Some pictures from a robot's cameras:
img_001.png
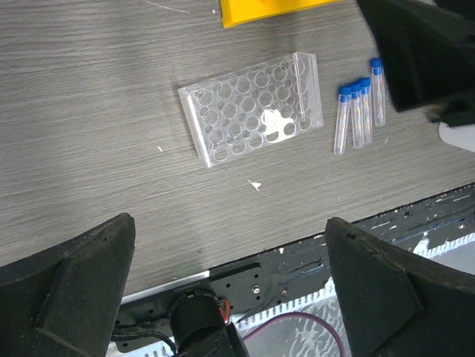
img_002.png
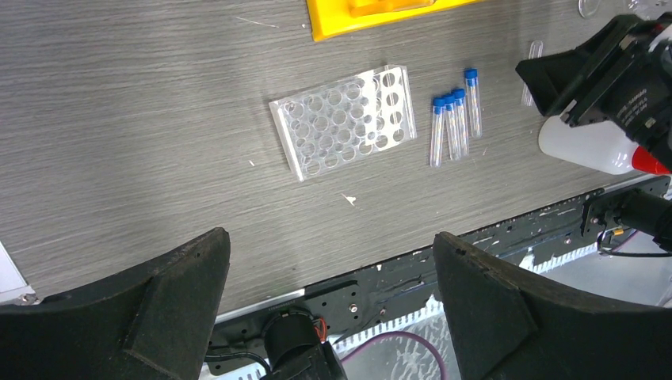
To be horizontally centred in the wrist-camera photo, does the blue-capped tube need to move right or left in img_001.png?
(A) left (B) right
A
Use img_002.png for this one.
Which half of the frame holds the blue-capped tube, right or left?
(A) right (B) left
A
